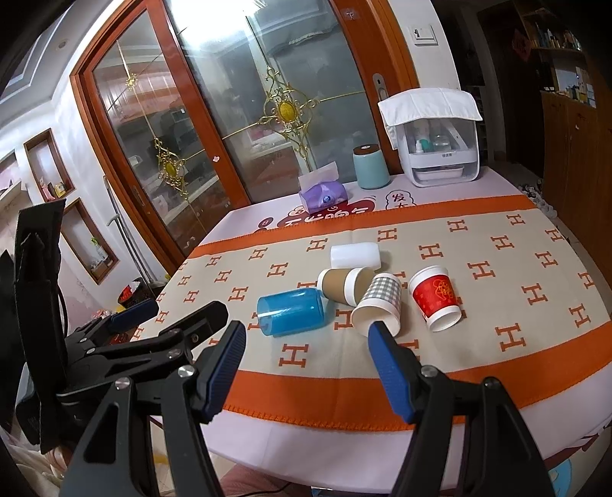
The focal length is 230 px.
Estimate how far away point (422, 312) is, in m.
0.30
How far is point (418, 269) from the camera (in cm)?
40.0
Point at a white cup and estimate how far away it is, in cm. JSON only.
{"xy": [355, 255], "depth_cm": 41.1}
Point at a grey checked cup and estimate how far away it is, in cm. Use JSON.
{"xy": [379, 304], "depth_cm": 29.1}
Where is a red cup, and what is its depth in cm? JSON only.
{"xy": [436, 296], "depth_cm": 28.0}
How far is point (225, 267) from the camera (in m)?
0.64
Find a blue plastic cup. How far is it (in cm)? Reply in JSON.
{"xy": [293, 312], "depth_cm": 36.7}
